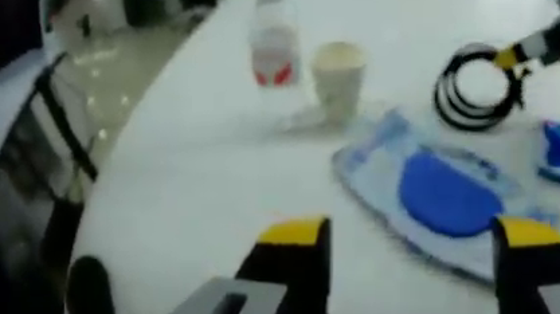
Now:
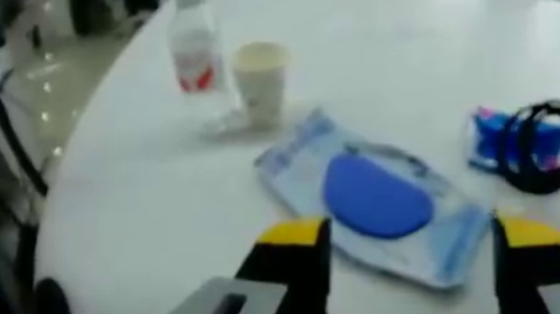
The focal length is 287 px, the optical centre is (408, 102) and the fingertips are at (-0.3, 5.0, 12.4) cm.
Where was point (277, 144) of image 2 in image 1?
[354, 141]
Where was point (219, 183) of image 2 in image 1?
[292, 175]
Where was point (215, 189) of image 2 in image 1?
[289, 182]
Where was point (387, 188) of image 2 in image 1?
[460, 189]
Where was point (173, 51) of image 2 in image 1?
[252, 46]
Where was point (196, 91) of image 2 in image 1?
[273, 86]
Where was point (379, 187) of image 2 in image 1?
[452, 187]
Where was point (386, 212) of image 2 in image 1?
[458, 212]
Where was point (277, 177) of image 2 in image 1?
[354, 173]
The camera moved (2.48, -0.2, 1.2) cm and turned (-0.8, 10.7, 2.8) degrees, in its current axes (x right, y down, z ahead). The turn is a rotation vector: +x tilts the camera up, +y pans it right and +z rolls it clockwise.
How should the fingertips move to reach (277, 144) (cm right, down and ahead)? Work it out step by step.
Match in image 1: (354, 141)
Lens distortion: too large to triangulate
Depth by eye ≈ 25.9 cm
Right of the camera ≈ -12.9 cm
Down from the camera ≈ 4.1 cm
Offset = (right, down, depth) - fingertips = (-12.9, 4.1, 25.9) - (-0.3, 5.0, 12.4) = (-12.6, -0.9, 13.5) cm
Between the fingers? no
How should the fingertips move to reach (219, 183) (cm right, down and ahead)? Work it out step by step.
Match in image 1: (292, 175)
Lens distortion: too large to triangulate
Depth by eye ≈ 22.7 cm
Right of the camera ≈ -18.4 cm
Down from the camera ≈ 7.9 cm
Offset = (right, down, depth) - fingertips = (-18.4, 7.9, 22.7) - (-0.3, 5.0, 12.4) = (-18.1, 2.9, 10.3) cm
Between the fingers? no
